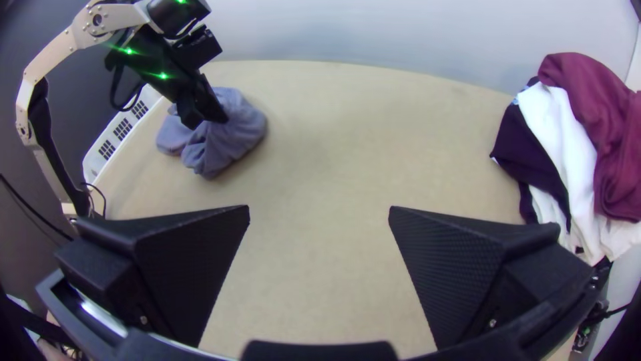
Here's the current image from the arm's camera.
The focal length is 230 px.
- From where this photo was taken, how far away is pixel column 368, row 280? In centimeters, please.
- 23.9 cm.
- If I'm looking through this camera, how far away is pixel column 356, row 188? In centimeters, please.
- 32.3 cm.
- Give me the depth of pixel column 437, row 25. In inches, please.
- 17.9 in.
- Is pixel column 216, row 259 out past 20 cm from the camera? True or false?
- False.
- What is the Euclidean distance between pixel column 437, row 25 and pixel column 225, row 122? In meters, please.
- 0.531 m.
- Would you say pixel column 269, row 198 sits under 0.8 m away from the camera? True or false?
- True.
